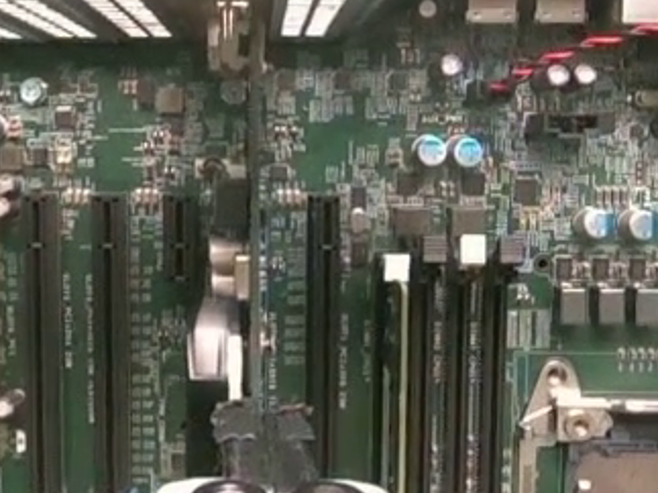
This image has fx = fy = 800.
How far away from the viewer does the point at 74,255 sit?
22.8 cm.
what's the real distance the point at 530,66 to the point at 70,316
14.4 cm.
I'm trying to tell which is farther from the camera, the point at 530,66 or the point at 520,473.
The point at 520,473.
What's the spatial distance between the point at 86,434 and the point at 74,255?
5.3 cm.
